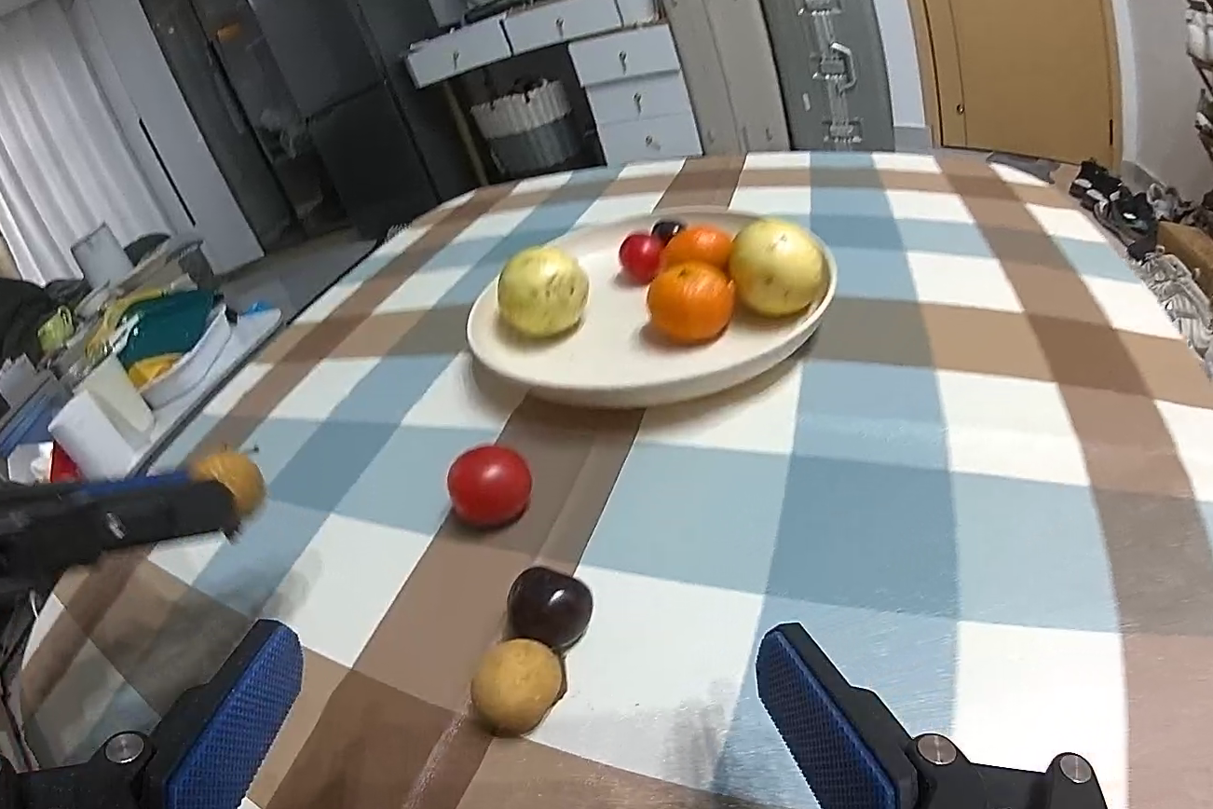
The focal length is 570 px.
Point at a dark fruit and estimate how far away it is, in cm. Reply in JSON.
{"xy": [550, 607], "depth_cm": 16.1}
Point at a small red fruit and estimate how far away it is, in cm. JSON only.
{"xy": [643, 249], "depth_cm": 30.6}
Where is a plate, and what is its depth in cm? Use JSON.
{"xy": [612, 359], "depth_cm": 27.1}
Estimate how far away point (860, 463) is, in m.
0.184
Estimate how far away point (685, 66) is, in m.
1.509
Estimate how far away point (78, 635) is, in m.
0.252
